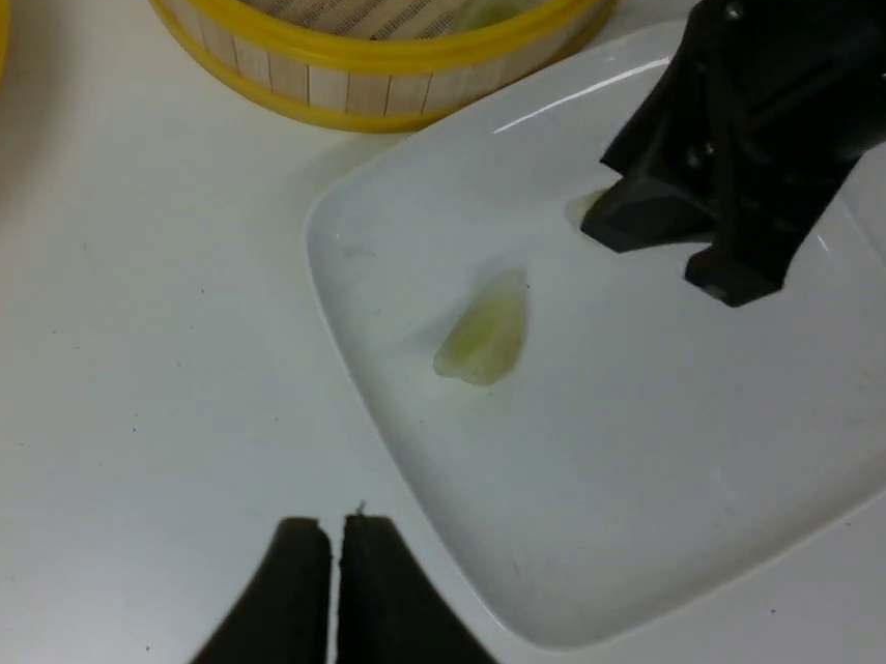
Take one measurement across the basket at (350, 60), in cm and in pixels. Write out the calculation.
Physical span ~ 18.2 cm
Edge pixels: (187, 50), (576, 50)
Span in the image = 576 - 187 = 389 px
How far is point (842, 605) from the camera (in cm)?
40.9
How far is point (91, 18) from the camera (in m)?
0.463
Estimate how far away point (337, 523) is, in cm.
41.2
